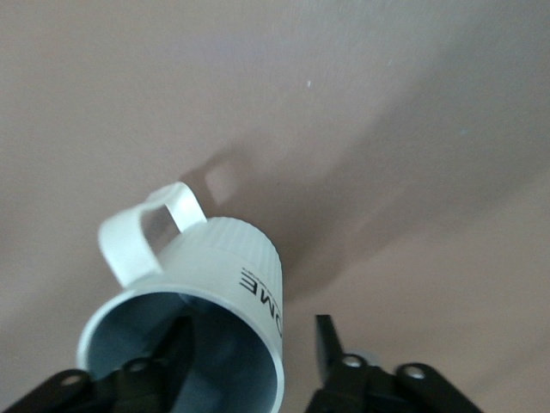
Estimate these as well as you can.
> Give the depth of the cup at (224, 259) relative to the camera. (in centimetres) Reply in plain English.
The distance from the camera to the cup at (224, 259) is 15 centimetres.
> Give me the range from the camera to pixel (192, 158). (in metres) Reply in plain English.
In camera coordinates, pixel (192, 158) has a depth of 0.20 metres.
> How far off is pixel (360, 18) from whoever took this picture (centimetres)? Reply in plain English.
The distance from the camera to pixel (360, 18) is 18 centimetres.
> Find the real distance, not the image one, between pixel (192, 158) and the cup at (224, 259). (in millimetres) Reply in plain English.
Measured point to point, pixel (192, 158) and the cup at (224, 259) are 80 millimetres apart.
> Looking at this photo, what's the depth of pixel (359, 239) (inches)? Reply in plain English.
Looking through the camera, pixel (359, 239) is about 8 inches away.
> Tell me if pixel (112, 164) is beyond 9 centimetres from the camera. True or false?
true
